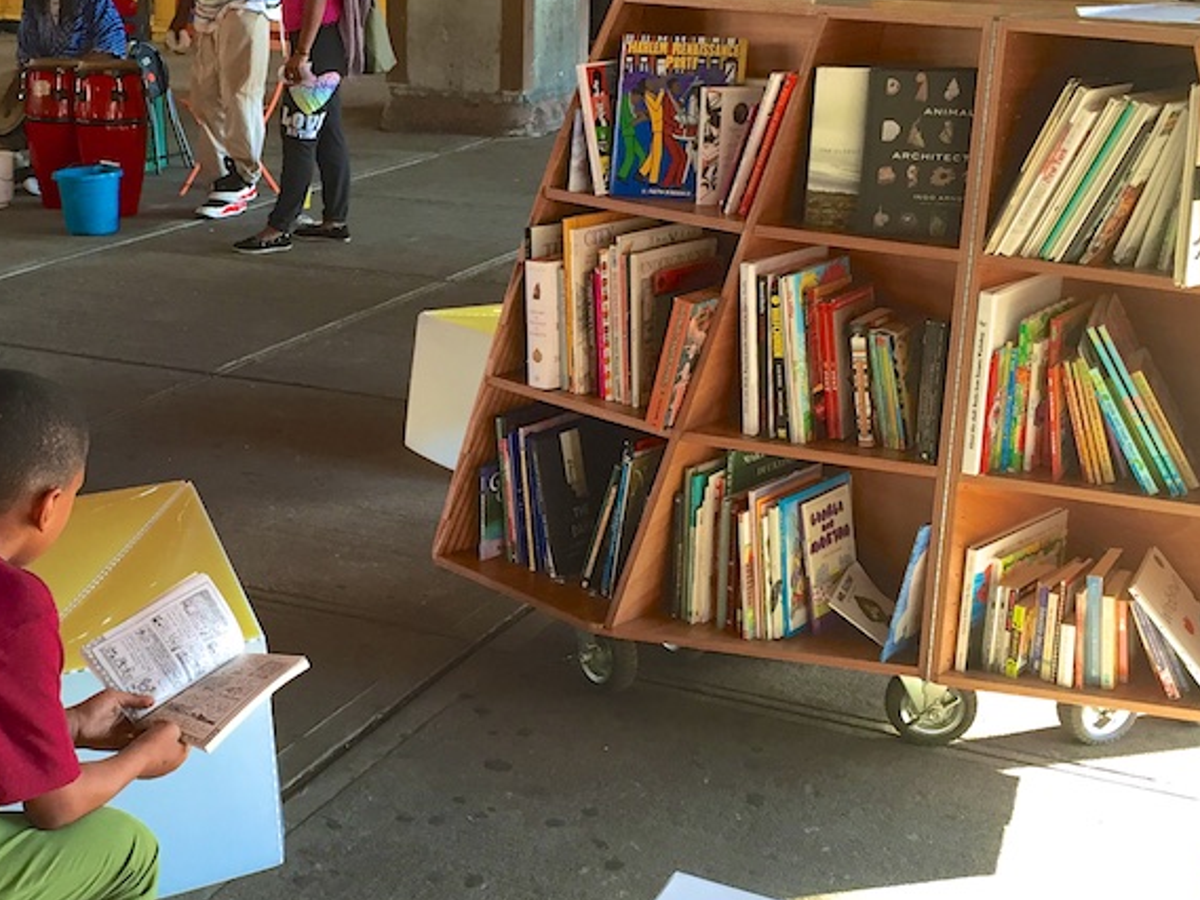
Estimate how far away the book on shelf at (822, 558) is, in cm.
412.9
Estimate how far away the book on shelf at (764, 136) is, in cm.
385.5
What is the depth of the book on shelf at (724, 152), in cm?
394.5
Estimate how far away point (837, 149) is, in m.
3.820
